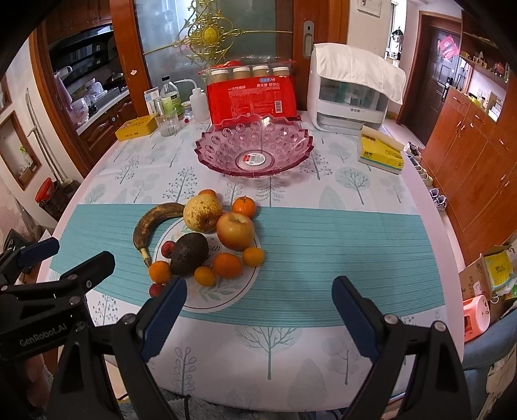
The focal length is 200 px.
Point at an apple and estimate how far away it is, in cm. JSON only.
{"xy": [236, 229], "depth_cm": 30.7}
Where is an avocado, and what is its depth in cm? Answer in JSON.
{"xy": [189, 254], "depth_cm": 29.5}
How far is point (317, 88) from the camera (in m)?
0.455
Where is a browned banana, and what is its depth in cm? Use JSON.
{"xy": [167, 210], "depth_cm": 37.2}
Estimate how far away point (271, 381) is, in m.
0.218
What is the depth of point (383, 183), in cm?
43.7
